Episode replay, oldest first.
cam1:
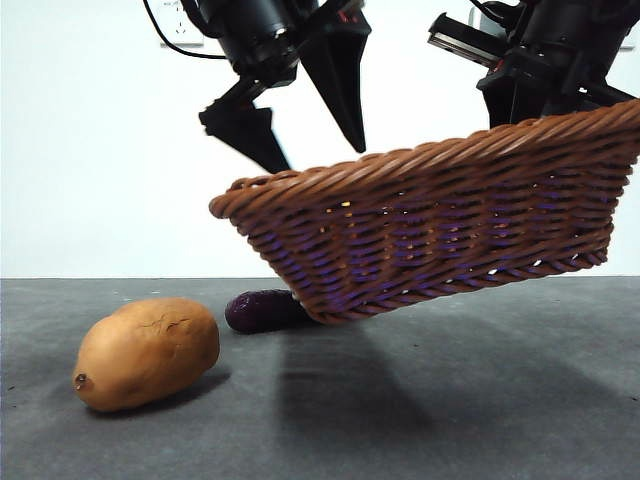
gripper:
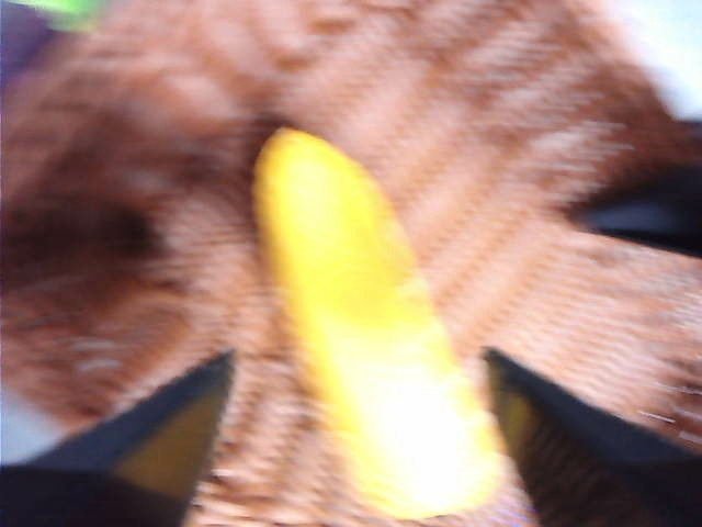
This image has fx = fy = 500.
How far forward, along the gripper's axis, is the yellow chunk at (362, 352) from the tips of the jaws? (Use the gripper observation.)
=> 3.8cm
